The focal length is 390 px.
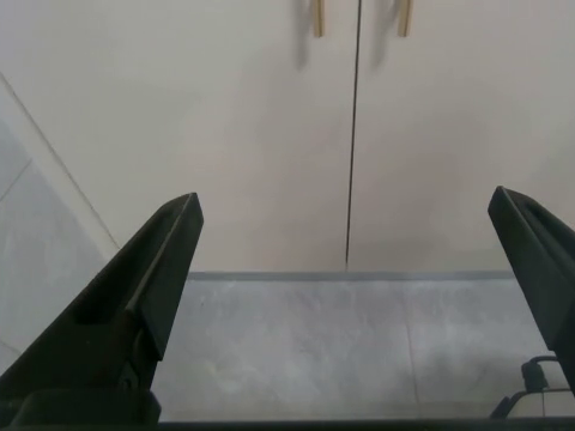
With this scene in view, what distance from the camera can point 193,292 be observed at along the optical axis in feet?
2.56

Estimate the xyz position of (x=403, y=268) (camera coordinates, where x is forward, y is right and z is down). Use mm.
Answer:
(673, 205, 94)

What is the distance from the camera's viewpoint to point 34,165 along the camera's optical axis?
1.744ft

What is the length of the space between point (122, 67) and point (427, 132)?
348 millimetres

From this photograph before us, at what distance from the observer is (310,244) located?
632 millimetres

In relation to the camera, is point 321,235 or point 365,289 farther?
point 365,289

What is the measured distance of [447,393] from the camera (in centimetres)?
63.1

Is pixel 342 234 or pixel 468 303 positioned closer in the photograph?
pixel 342 234

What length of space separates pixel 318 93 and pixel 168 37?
0.529 feet

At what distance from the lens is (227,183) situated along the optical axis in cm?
53.8

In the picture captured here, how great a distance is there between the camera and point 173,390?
65.9 centimetres

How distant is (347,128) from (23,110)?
378 mm

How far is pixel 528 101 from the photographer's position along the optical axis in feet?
1.38

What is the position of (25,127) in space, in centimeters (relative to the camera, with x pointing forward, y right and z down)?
(49.1, -31.4, -10.6)

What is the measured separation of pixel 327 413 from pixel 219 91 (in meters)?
0.52

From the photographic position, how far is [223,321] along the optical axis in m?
0.74
